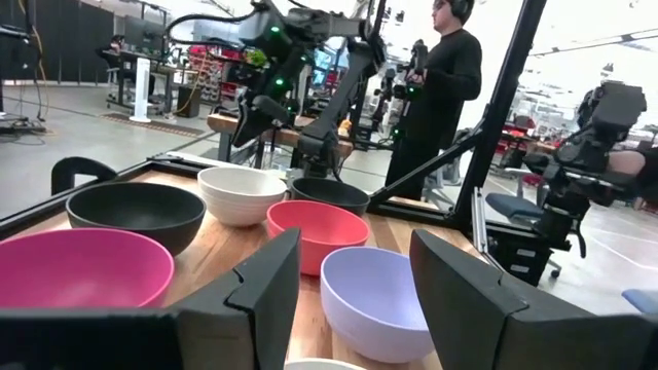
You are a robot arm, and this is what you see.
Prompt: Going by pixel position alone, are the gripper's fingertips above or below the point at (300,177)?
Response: In the image, the gripper's fingertips are below the point at (300,177).

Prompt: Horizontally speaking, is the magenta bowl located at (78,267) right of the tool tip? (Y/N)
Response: N

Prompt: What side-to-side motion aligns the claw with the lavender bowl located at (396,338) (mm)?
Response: Should be 46 mm to the right.

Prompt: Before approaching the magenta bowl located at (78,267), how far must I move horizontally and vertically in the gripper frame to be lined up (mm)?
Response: You'd move 246 mm to the left and 119 mm down.

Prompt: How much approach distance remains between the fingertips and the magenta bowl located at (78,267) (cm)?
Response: 16.5 cm in the pointing direction.

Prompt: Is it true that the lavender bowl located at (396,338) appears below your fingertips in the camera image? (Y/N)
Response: Y.

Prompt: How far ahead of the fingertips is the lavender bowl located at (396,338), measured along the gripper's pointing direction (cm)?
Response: Around 13.2 cm to go.

